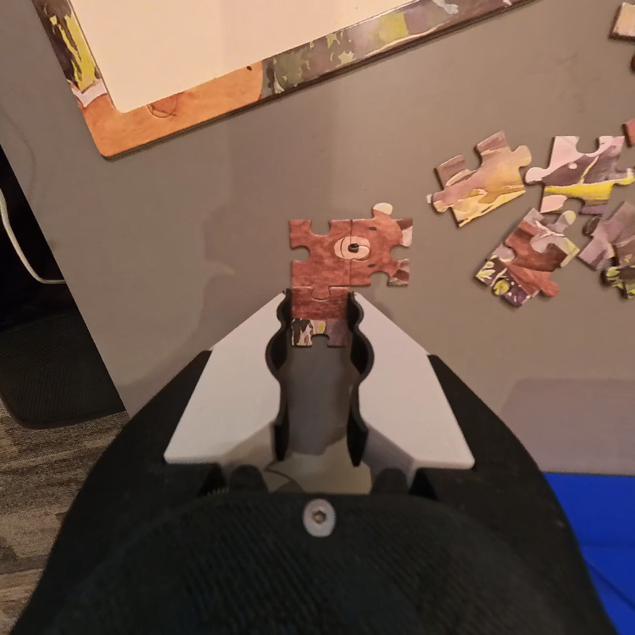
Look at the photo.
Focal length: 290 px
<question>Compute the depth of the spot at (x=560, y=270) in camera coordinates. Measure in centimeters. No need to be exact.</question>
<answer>15 cm</answer>
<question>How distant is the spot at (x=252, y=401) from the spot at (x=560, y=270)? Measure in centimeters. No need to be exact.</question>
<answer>17 cm</answer>
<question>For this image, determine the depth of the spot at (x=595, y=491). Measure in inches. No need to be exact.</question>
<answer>6 in</answer>
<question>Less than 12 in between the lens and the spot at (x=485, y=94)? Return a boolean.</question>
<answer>true</answer>
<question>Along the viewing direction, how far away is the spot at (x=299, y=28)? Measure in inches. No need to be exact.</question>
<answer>5 in</answer>
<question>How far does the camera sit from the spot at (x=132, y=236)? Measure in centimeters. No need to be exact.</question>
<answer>15 cm</answer>
